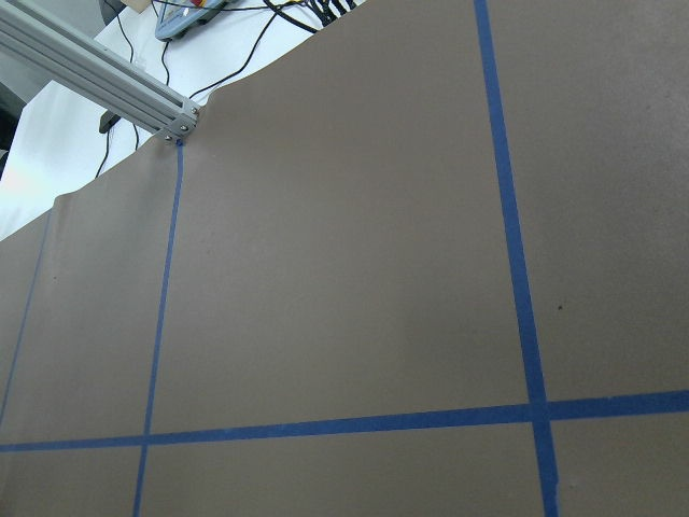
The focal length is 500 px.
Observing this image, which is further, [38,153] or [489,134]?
[38,153]

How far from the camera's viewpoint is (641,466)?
0.804 feet

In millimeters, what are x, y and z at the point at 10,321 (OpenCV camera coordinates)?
(-566, 109, 837)

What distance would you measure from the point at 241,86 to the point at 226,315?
28.0cm

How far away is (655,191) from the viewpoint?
0.914 ft

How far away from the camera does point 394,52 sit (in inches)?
17.52

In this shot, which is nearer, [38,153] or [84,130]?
[84,130]

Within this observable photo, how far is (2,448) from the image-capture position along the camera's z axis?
706mm

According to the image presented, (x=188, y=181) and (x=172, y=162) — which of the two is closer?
(x=188, y=181)

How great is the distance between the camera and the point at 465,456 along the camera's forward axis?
300mm

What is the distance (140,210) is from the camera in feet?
2.159

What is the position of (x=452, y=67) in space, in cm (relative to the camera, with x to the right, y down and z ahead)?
(8.6, -15.2, 39.8)

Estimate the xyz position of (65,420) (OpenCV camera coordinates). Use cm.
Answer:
(-34.9, 20.4, 61.8)

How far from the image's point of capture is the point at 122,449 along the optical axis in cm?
52.3

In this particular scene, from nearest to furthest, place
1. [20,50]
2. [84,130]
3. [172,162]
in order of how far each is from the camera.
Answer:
[20,50] < [172,162] < [84,130]

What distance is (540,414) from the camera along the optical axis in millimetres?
281

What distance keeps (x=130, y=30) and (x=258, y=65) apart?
24.53 inches

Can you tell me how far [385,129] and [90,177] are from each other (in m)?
0.886

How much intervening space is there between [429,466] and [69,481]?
1.536ft

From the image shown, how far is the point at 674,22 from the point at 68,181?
1213 mm

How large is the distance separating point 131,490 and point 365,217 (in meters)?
0.359

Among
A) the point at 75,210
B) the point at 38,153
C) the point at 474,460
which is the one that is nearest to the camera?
the point at 474,460

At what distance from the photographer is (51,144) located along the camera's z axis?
4.363ft
